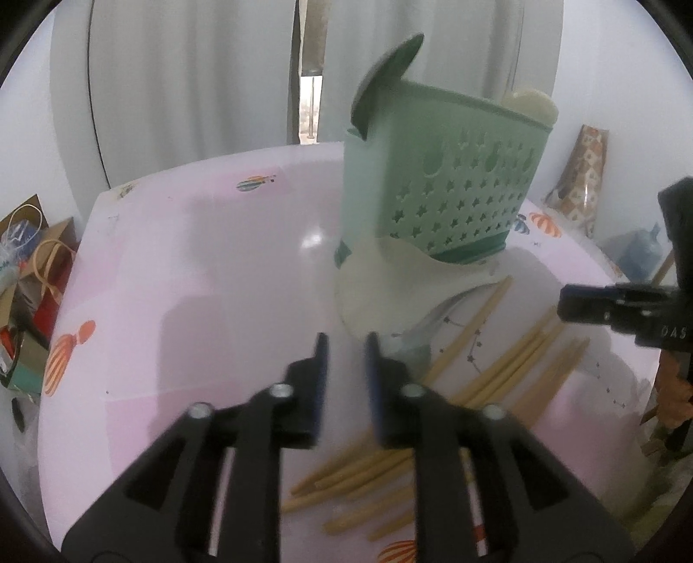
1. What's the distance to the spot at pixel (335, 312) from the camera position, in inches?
7 inches
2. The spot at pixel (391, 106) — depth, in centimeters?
10 centimeters
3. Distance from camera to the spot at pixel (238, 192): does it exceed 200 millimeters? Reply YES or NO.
YES
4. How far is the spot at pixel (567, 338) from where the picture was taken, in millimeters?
186 millimeters
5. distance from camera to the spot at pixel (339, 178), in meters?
0.33 meters
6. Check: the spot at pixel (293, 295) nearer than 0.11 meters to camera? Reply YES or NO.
NO
